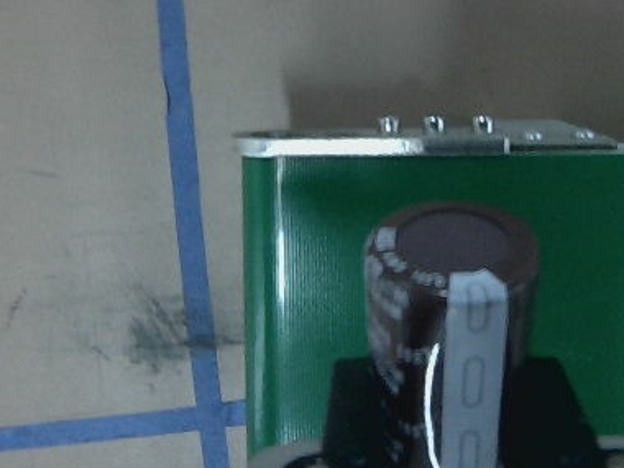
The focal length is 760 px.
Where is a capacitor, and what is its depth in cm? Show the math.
Pixel: (452, 266)
Edges: (373, 362), (521, 362)
Size in pixels = 521 - 373 = 148 px
True size ~ 2.7 cm
Distance from the camera = focal length * true size / size in pixels = 760 * 2.7 / 148 = 13.9 cm
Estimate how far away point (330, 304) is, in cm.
22.9
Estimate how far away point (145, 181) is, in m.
0.295
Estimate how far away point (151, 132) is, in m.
0.294
